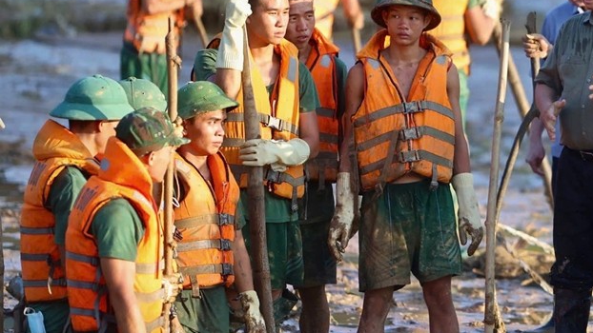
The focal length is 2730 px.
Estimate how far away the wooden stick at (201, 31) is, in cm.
2200.0
